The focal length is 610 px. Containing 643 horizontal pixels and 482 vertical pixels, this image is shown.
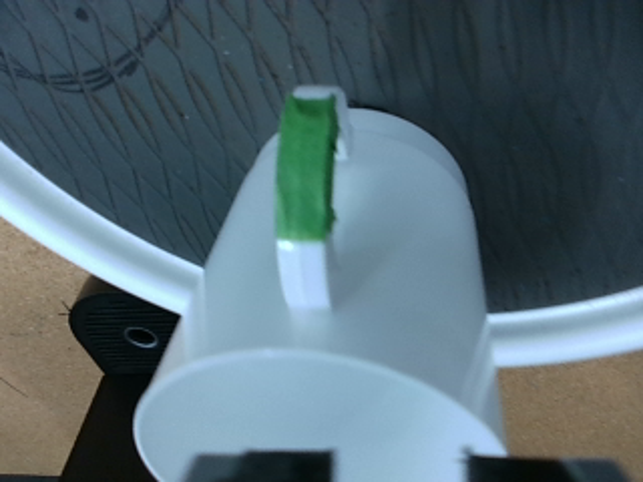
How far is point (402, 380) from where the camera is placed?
99 mm

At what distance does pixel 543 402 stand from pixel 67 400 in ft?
1.60

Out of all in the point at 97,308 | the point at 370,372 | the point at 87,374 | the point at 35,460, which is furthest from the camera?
the point at 35,460

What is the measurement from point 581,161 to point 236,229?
0.09 m

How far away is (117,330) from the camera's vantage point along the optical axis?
507mm

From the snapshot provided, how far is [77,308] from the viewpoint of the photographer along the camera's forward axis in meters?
0.49

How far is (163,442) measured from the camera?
0.13 m

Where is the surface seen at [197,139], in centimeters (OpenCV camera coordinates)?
(-3.7, -2.8, 17.3)

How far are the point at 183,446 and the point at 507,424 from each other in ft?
1.69

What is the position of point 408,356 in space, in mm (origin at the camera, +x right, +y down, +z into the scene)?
(13, 19, 100)

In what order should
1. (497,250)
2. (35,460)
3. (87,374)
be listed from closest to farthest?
1. (497,250)
2. (87,374)
3. (35,460)

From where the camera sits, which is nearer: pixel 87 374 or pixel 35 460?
pixel 87 374

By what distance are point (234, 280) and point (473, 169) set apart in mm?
80

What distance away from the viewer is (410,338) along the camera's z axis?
0.339 ft

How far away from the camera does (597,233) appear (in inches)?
6.90

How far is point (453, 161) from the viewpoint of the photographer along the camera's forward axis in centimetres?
16.3

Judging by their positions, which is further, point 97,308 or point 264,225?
point 97,308

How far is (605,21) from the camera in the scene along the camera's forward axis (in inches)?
5.35

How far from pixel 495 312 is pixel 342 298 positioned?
0.364 feet

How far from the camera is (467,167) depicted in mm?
167

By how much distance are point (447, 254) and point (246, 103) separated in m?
0.07

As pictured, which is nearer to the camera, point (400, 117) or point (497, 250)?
point (400, 117)

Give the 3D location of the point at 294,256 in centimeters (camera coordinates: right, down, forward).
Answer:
(-0.6, 0.2, 9.3)
